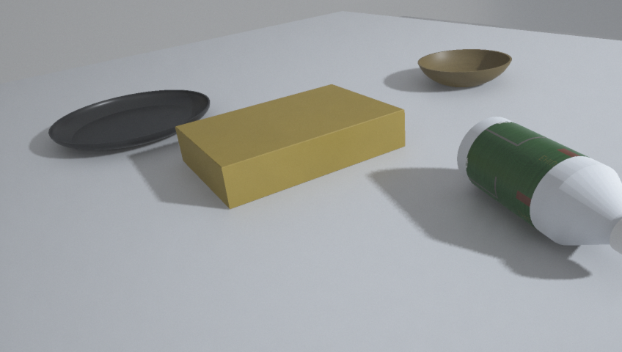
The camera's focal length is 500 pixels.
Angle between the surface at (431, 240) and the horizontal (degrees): 0 deg
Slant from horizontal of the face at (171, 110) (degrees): 0 deg
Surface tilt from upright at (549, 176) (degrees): 47 deg
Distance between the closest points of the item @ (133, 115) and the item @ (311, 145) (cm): 6 centimeters
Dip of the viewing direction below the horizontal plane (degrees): 26 deg
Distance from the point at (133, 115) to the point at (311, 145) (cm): 40 centimeters
